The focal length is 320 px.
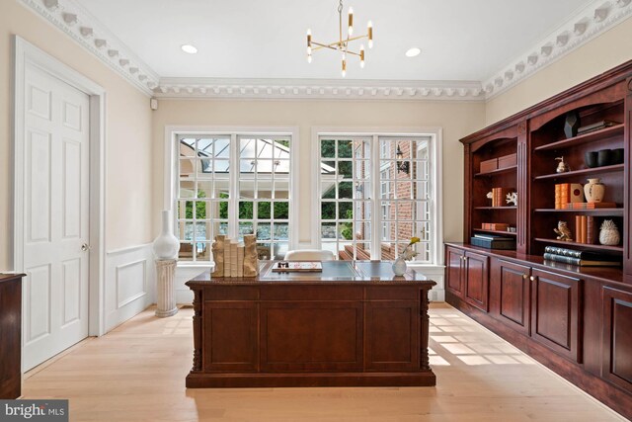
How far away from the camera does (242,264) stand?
252 centimetres

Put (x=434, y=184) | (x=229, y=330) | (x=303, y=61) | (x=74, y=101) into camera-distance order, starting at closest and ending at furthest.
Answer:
1. (x=229, y=330)
2. (x=74, y=101)
3. (x=303, y=61)
4. (x=434, y=184)

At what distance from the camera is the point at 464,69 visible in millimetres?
4117

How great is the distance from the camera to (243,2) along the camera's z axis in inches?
110

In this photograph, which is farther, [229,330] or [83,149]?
[83,149]

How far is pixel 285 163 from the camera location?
476cm

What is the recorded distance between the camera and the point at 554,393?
2.39m

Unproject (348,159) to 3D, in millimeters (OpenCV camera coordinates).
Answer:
(474, -758, 4734)

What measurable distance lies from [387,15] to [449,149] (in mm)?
2331

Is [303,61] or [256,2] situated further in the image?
[303,61]

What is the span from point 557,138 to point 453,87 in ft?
5.25

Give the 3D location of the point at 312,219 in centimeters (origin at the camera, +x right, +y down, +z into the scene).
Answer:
(-5, 13, 462)

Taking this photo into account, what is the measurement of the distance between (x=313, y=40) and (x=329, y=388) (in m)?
3.32

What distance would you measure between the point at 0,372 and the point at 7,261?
2.64 feet

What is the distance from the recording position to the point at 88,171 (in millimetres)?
3422

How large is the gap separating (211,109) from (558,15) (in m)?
4.08

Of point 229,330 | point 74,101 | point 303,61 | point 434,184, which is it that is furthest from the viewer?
point 434,184

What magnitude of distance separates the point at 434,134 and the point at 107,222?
4378mm

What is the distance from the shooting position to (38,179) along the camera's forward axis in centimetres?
277

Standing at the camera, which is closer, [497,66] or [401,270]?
[401,270]

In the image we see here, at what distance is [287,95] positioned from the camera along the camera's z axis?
14.9 ft

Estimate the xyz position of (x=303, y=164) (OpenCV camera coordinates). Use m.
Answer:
(-0.18, -0.67, 4.62)

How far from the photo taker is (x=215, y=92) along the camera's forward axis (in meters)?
4.48
